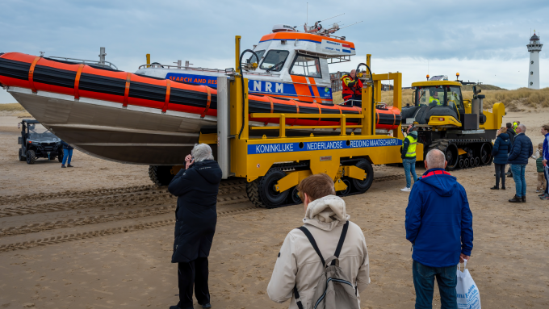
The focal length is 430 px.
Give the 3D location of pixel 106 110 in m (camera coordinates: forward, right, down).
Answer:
(6.61, -2.57, -0.67)

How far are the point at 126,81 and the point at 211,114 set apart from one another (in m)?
1.56

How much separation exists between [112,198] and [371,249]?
5.62 metres

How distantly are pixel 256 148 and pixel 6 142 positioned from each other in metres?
24.4

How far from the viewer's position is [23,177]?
12177mm

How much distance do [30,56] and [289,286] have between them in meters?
5.76

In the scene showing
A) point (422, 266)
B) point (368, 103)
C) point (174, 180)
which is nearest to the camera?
point (422, 266)

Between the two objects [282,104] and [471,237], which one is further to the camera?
[282,104]

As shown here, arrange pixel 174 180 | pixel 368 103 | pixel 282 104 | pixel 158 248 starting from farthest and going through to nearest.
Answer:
1. pixel 368 103
2. pixel 282 104
3. pixel 158 248
4. pixel 174 180

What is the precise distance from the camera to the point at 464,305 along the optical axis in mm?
3072

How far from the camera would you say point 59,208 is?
25.8ft

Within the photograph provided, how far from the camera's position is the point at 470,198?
9.06 m

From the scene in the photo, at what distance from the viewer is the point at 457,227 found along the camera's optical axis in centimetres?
299

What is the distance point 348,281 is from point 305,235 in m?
0.30

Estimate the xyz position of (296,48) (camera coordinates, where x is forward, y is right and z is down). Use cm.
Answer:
(931, 48, -232)

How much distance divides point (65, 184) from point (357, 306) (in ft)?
34.3

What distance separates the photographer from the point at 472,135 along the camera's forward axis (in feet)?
49.3

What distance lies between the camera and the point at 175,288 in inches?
171

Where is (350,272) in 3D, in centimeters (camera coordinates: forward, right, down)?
(215, 38, 59)

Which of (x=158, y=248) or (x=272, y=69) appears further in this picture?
(x=272, y=69)

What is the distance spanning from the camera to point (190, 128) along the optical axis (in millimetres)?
7524

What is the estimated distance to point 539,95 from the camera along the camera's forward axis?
30691mm
